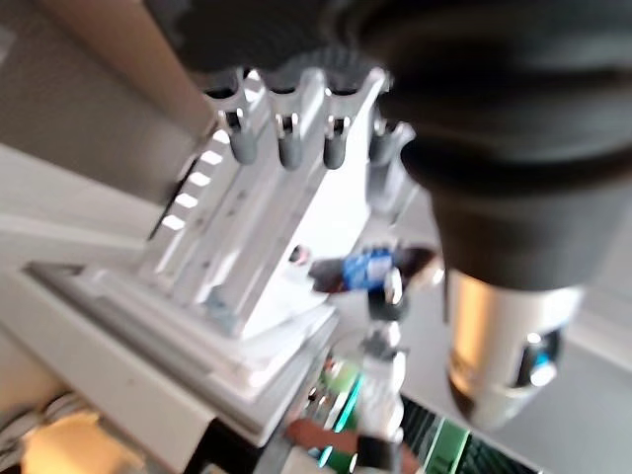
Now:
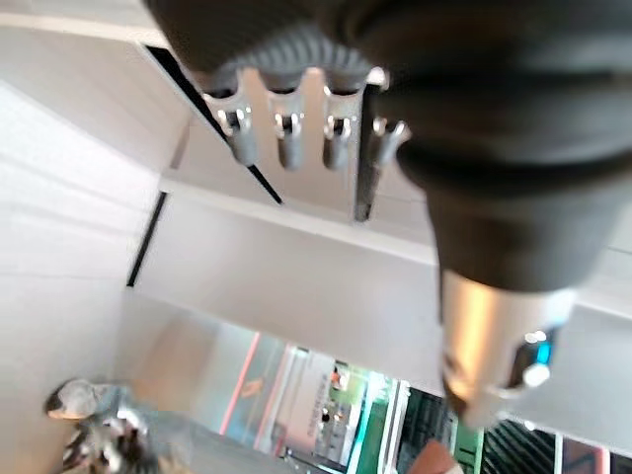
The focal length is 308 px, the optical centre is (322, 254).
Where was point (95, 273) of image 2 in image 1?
[123, 217]
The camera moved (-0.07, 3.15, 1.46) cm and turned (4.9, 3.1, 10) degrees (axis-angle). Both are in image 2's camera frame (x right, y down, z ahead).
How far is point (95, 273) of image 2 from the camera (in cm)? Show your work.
Same point in image 1: (123, 217)
Lens distortion: small
Without the rotation = (123, 217) rotated by (-4.9, -3.1, -10) degrees = (98, 280)
Parallax in y = 280 − 273 = 7 px, too small to triangulate
Depth by eye ≈ 109.8 cm
